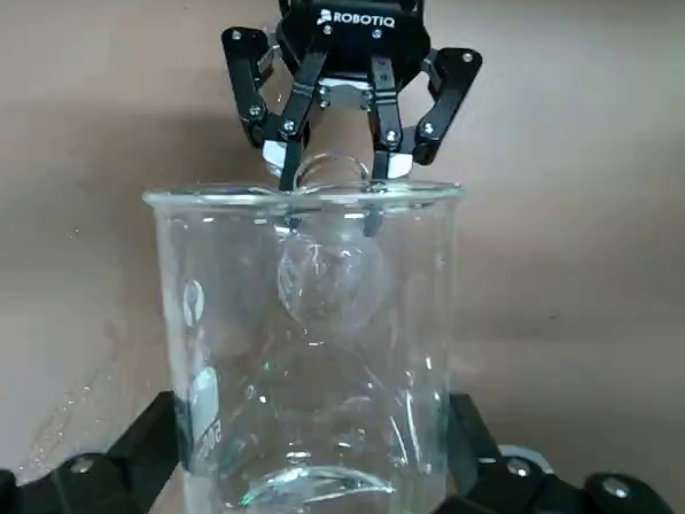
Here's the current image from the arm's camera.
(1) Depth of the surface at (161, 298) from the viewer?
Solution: Maybe 34.5 cm.
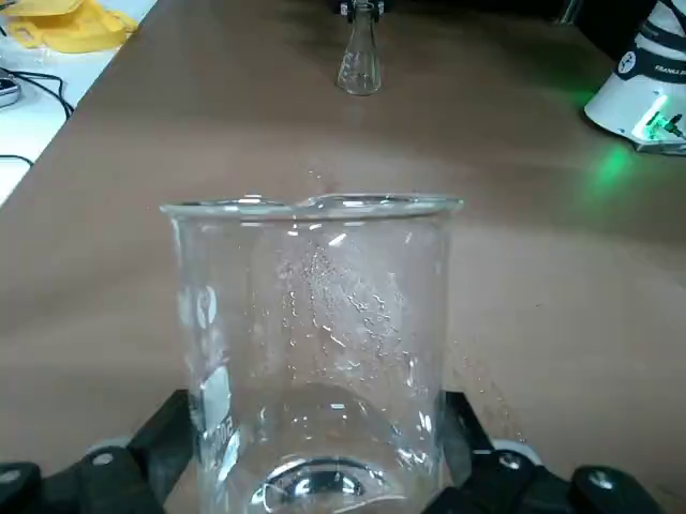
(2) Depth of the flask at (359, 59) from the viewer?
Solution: Maybe 78.3 cm.
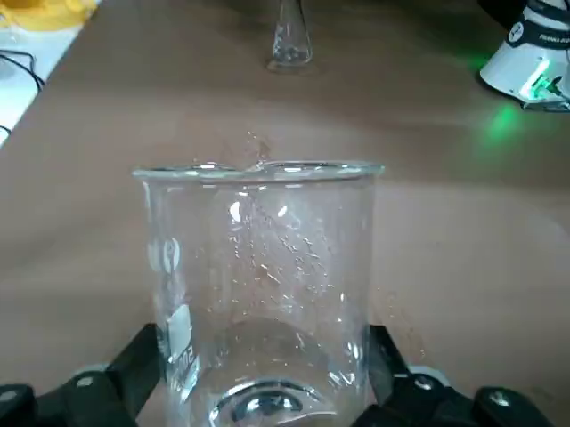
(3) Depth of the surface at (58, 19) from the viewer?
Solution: Maybe 77.9 cm.
